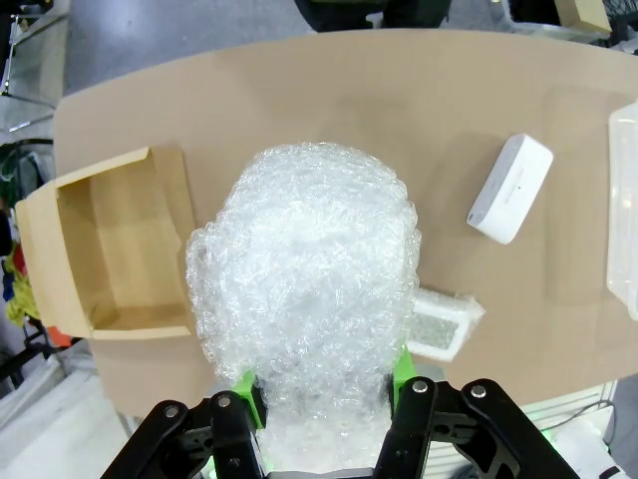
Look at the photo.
Question: For point 209,64 and point 151,18, whose distance to the camera is larger?
A. point 151,18
B. point 209,64
Answer: A. point 151,18

Question: Please tell me the depth of point 443,68 as seen from the camera.
A. 835 millimetres
B. 431 millimetres
C. 1620 millimetres
D. 3141 millimetres
Answer: B. 431 millimetres

Question: What margin of depth does point 63,18 have over the flat wrapped clock at 439,321?
A. 475 millimetres
B. 269 millimetres
C. 840 millimetres
D. 152 millimetres
Answer: C. 840 millimetres

